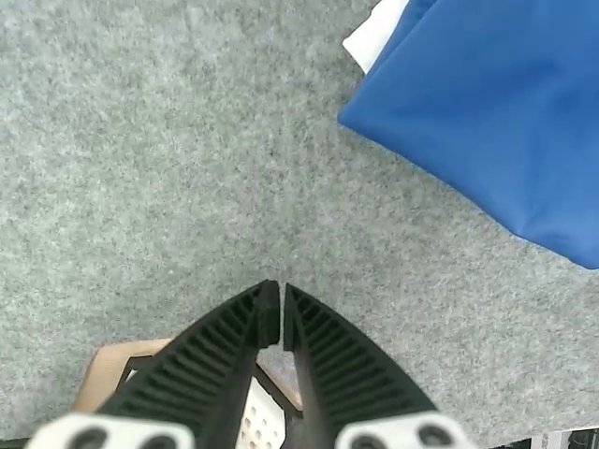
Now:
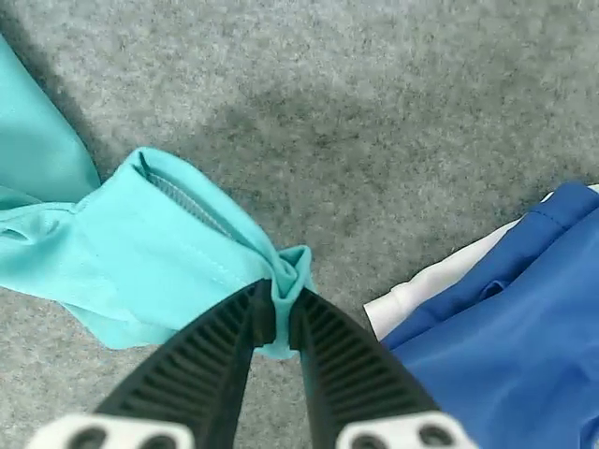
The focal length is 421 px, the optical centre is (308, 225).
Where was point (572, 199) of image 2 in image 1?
out of view
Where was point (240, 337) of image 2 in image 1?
on the gripper
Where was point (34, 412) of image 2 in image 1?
[26, 280]
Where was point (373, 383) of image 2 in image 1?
on the gripper
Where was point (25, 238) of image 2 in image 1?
out of view
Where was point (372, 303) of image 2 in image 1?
[352, 36]
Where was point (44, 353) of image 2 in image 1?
[12, 207]
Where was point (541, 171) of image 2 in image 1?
out of view
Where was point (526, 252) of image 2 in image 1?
out of view
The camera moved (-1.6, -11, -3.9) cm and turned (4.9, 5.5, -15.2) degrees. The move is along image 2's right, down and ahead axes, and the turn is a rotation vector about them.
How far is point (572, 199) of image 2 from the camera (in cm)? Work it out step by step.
Match in image 1: out of view, so can't triangulate
Depth ≈ 21.7 cm
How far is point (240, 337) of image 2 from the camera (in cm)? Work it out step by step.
Match in image 1: it moves with the camera, so can't triangulate
Depth ≈ 10.6 cm
